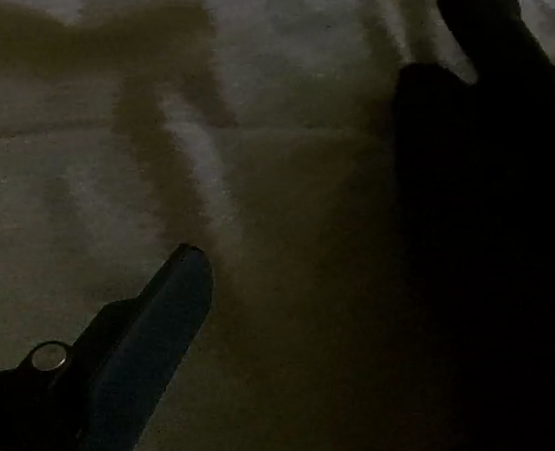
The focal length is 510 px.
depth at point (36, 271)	0.12 metres
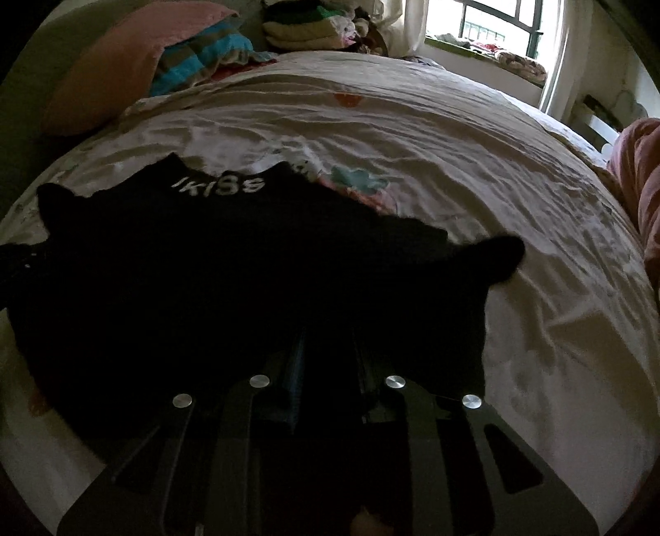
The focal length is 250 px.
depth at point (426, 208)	0.19 metres
